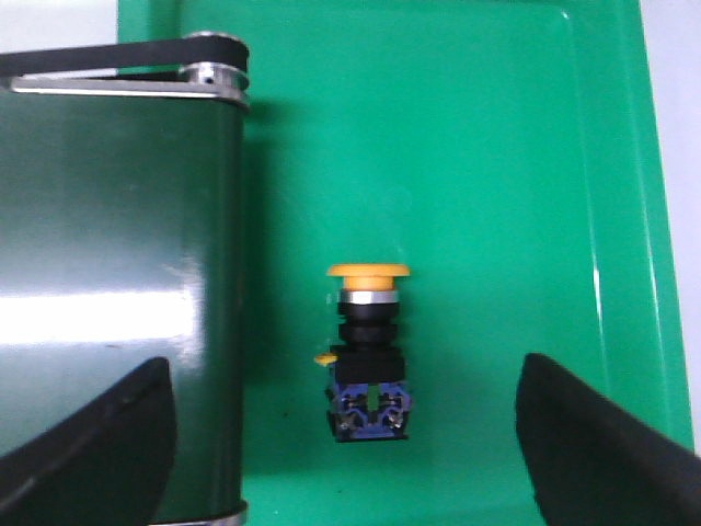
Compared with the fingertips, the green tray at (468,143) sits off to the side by sixty-three millimetres right.
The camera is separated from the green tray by three hundred millimetres.
